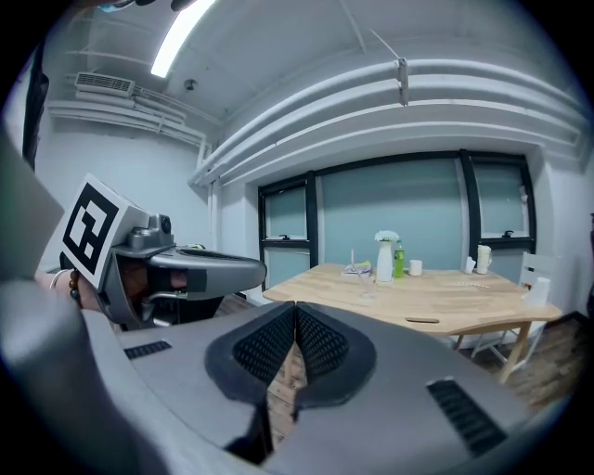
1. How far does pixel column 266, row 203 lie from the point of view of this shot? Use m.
2.104 metres.
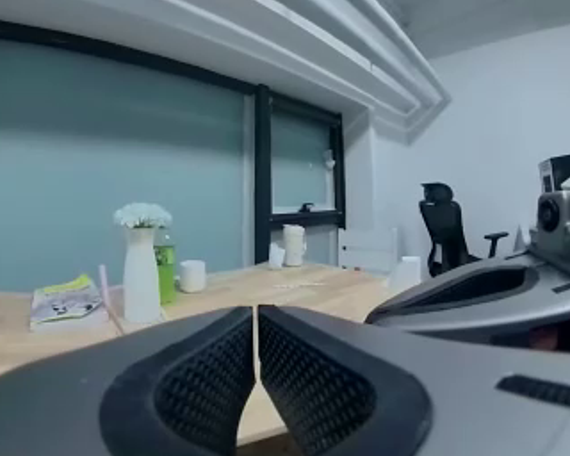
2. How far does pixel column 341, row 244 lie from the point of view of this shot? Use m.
1.842 metres.
